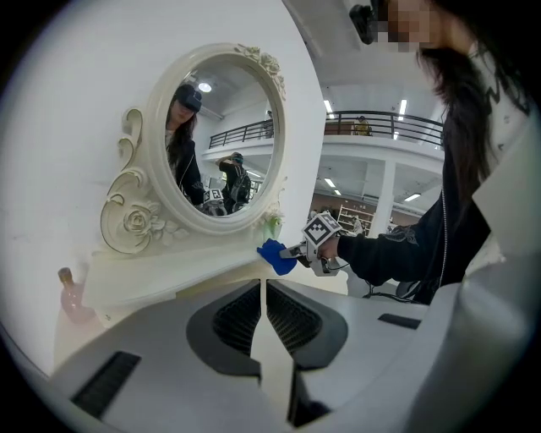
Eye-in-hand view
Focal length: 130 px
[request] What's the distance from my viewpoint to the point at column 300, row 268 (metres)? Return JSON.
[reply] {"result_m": 0.565}
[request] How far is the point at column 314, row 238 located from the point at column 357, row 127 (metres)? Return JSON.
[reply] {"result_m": 3.641}
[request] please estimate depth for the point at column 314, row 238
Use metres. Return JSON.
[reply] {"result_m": 0.311}
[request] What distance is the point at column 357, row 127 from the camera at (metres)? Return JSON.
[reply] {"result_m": 2.351}
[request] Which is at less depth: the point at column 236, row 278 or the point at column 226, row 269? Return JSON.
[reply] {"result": "point at column 226, row 269"}
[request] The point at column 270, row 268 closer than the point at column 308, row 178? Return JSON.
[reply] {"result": true}
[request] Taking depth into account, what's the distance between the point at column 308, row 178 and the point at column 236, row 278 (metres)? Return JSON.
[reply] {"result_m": 0.806}
